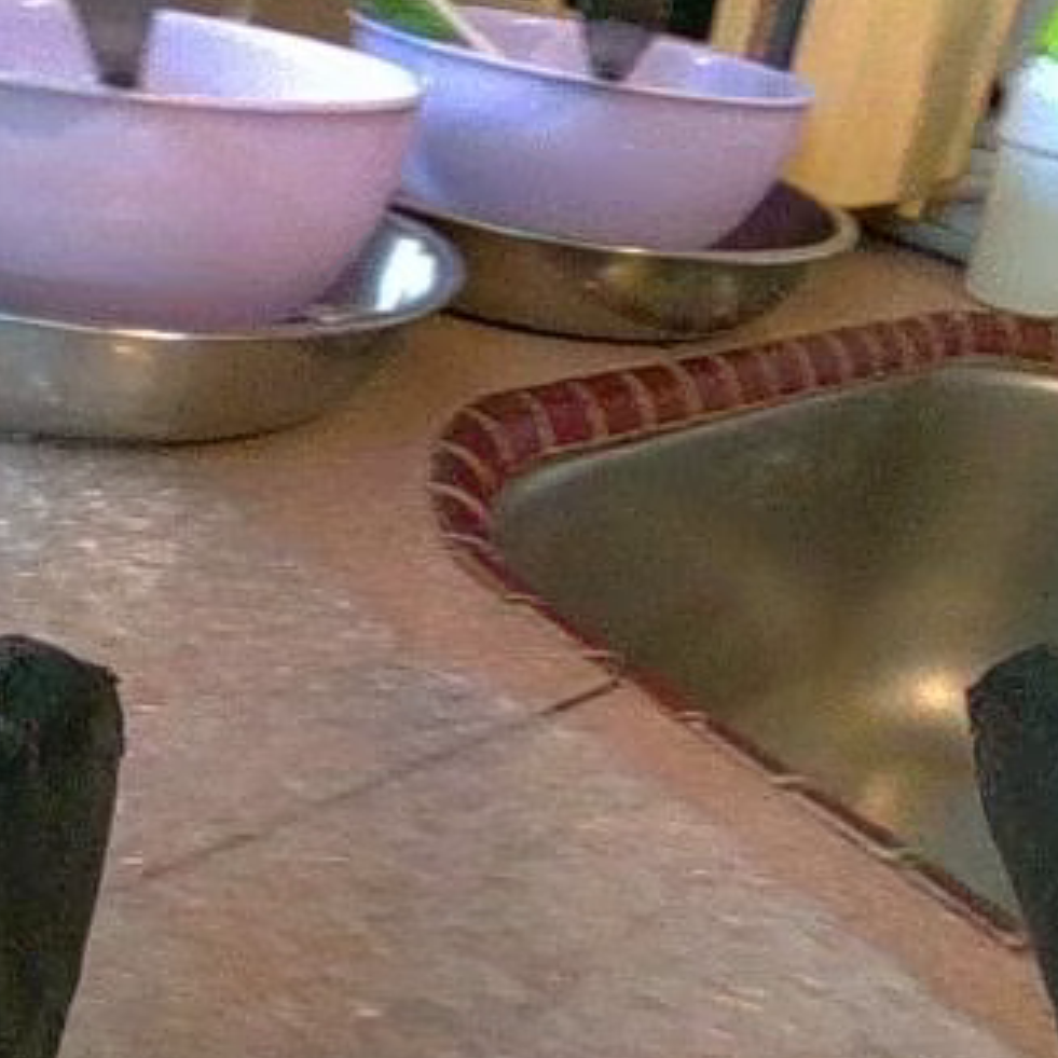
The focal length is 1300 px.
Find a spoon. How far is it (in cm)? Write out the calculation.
Position in the image: (622, 1)
Opposite edges: (584, 17), (668, 17)
Apparent size = 668 - 584 = 84 px
Real size: about 2.6 cm
Depth = focal length * real size / apparent size = 1300 * 2.6 / 84 = 40.2 cm
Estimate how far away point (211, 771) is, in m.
0.17
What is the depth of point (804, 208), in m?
0.39
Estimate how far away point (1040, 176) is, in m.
0.42
